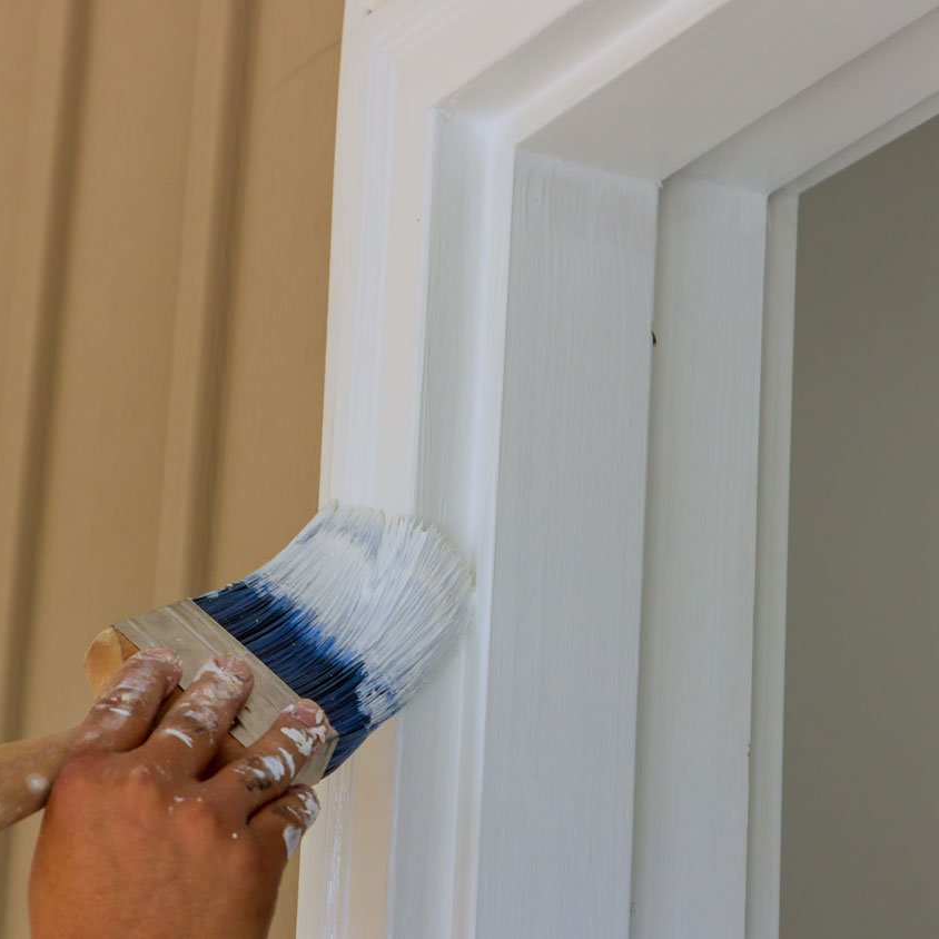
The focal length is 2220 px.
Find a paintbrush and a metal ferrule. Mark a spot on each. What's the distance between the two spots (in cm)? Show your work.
Paintbrush: pixel (265, 619), depth ~ 83.0 cm
Metal ferrule: pixel (211, 645), depth ~ 81.4 cm
Gap in the image plane ~ 2.1 cm
Depth gap = 83.0 - 81.4 = 1.6 cm
Total distance = sqrt(gap in the image plane**2 + depth gap**2) = sqrt(2.1**2 + 1.6**2) = 2.6 cm
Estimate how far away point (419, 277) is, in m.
0.86
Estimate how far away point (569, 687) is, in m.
0.84
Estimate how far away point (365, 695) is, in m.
0.81
